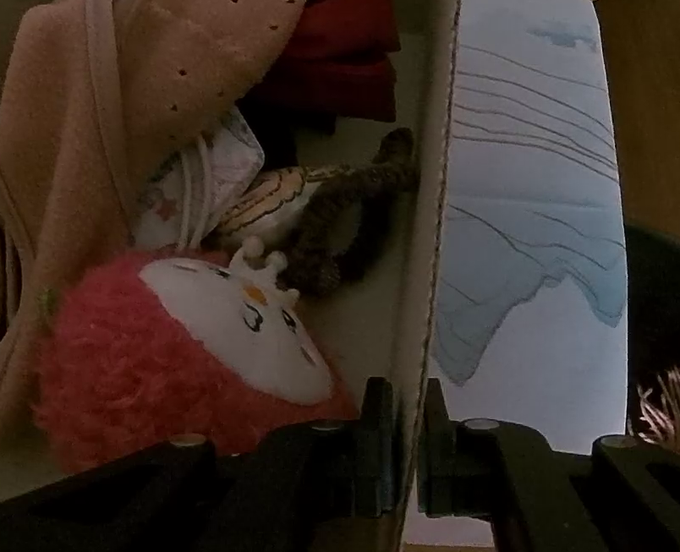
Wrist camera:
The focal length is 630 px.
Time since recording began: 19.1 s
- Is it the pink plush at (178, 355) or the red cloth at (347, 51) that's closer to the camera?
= pink plush
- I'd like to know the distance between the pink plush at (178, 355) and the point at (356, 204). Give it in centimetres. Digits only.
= 10.5
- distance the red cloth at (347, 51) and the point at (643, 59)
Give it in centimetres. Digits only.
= 129.5
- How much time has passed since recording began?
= 19.1 s
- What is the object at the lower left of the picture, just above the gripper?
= A fuzzy pinkish-red plush toy
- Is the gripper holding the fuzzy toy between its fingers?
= No, the gripper isn't holding the toy.
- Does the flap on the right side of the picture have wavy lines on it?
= Yes, there are wavy lines across the flap.
